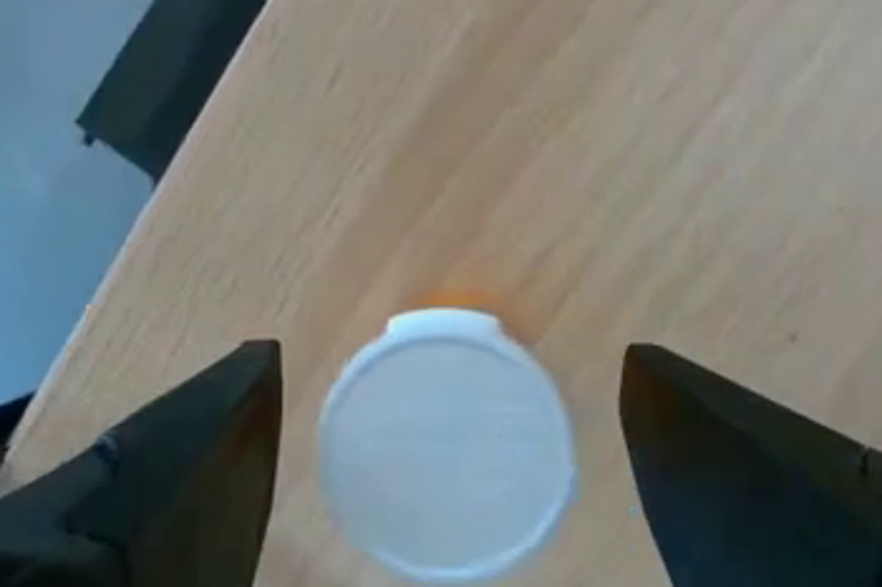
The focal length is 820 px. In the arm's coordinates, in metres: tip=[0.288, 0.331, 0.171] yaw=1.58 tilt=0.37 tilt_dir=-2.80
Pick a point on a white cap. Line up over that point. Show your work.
White cap: pixel (447, 442)
Where the gripper would land: (469, 383)
Gap right in the image: about -0.001 m
Gap up in the image: about -0.001 m
Image right, in the arm's axes = (cos(yaw), sin(yaw)) = (cos(1.58), sin(1.58)) = (-0.009, 1.000)
Image up, in the arm's axes = (-sin(yaw), cos(yaw)) = (-1.000, -0.009)
Move = gap right * image right + gap up * image up = -0.001 * (-0.009, 1.000) + (-0.001) * (-1.000, -0.009) = (0.001, -0.001) m
New position = tip + move = (0.288, 0.331) + (0.001, -0.001) = (0.289, 0.330) m
Distance to move = sqrt(0.001^2 + (-0.001)^2) = 0.001 m
Lined up before the move (within 0.02 m)? 0.001 < 0.02, so yes
